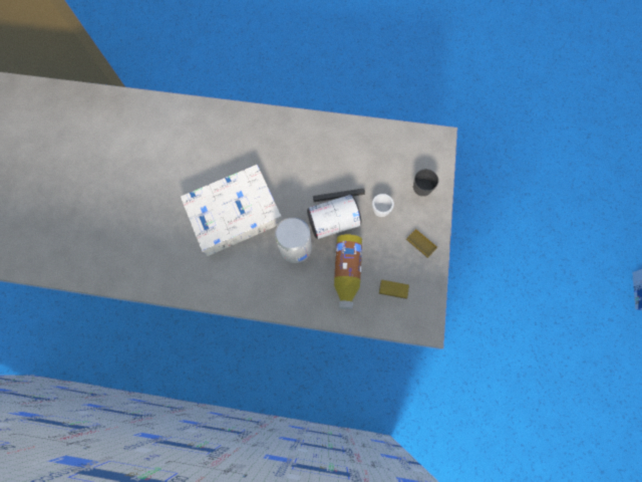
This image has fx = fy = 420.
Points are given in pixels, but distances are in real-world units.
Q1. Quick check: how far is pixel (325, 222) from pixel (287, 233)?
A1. about 3.8 inches

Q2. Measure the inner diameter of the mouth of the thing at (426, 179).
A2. about 2.1 inches

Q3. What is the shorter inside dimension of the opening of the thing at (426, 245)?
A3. about 1.2 inches

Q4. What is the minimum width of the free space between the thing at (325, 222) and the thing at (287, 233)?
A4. about 0.5 inches

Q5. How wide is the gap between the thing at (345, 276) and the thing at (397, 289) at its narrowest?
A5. about 1.8 inches

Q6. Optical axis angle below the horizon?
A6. about 72 deg

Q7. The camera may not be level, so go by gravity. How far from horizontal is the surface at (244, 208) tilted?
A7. about 0 deg

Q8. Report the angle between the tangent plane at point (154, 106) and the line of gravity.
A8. about 90 deg

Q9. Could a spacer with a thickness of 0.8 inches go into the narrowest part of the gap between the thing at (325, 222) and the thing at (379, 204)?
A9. yes

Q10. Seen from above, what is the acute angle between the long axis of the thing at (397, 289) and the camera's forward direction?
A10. about 76 deg

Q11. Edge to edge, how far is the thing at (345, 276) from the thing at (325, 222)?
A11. about 0.4 inches

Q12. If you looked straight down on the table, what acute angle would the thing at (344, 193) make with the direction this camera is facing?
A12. about 84 deg

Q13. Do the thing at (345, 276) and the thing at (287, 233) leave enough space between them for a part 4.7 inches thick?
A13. no

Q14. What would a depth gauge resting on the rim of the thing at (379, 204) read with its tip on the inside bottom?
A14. about 1.3 inches

